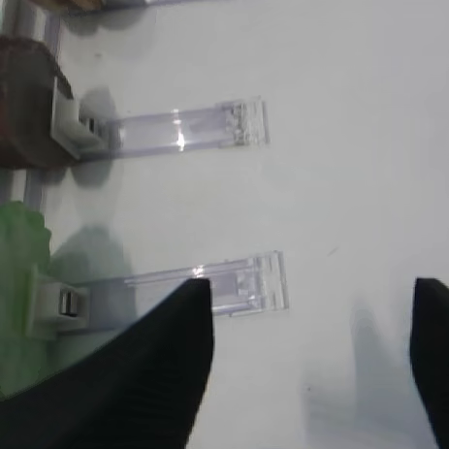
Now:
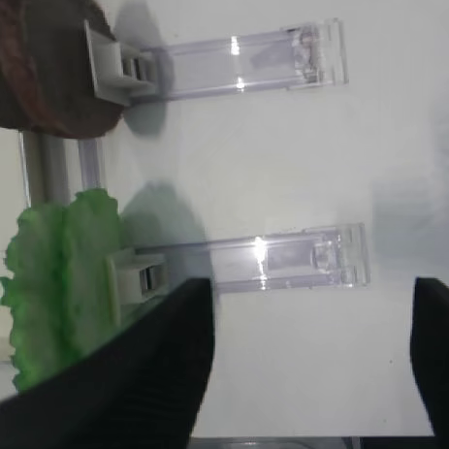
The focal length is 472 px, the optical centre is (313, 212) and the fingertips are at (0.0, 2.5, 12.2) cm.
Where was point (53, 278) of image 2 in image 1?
out of view
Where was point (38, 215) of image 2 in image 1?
out of view
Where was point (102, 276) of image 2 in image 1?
[22, 285]
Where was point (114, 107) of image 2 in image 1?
[65, 153]
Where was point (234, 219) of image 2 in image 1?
[162, 255]
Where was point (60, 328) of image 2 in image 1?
out of view
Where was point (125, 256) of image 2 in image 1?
[50, 278]
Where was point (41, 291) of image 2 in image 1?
out of view
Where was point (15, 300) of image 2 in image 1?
out of view
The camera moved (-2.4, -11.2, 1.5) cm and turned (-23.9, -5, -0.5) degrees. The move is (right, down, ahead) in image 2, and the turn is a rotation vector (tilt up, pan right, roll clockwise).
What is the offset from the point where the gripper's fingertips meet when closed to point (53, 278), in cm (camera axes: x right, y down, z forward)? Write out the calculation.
Match in image 1: out of view, so can't triangulate
Depth by eye ≈ 22.1 cm
Right of the camera ≈ -12.0 cm
Down from the camera ≈ 3.1 cm
Offset = (right, down, depth) - fingertips = (-12.0, 3.1, 22.1) - (0.0, 2.5, 12.2) = (-12.0, 0.6, 9.9) cm
Is that point where the fingertips would close? no
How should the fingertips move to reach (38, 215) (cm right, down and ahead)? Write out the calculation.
Match in image 1: out of view, so can't triangulate
Depth by eye ≈ 22.0 cm
Right of the camera = (x - centre x) · depth / focal length = (38 - 313) · 22.0 / 472 = -12.8 cm
Down from the camera = (y - centre y) · depth / focal length = (215 - 212) · 22.0 / 472 = 0.1 cm
Offset = (right, down, depth) - fingertips = (-12.8, 0.1, 22.0) - (0.0, 2.5, 12.2) = (-12.8, -2.4, 9.8) cm
Is that point where the fingertips would close? no
